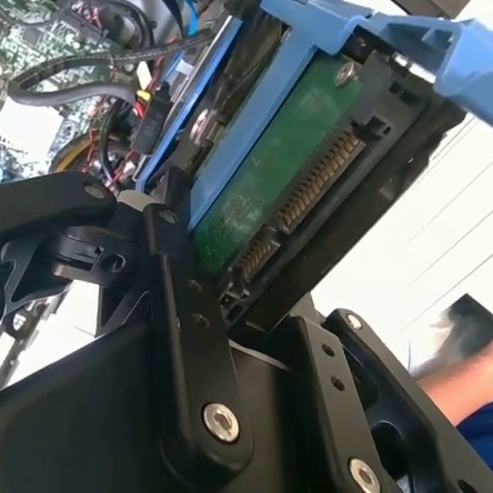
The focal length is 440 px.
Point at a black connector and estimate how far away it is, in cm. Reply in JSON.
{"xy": [147, 132], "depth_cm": 16.5}
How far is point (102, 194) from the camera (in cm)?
11.3
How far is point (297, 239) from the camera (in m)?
0.104
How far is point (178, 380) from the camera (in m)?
0.070
